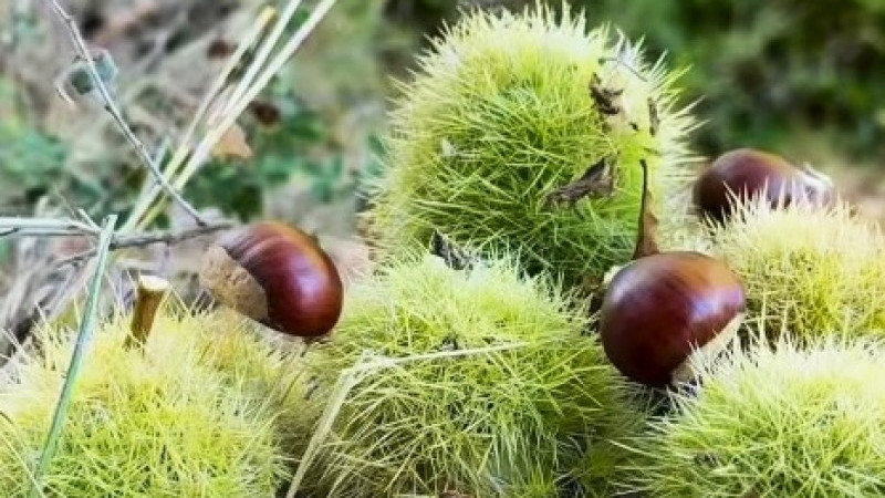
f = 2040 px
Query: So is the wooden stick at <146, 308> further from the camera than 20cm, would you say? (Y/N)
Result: Y
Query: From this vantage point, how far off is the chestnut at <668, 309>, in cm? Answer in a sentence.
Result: Measured from the camera, the chestnut at <668, 309> is 40.9cm away.
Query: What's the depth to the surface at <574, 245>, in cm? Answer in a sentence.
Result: The distance between the lens and the surface at <574, 245> is 46.7cm.
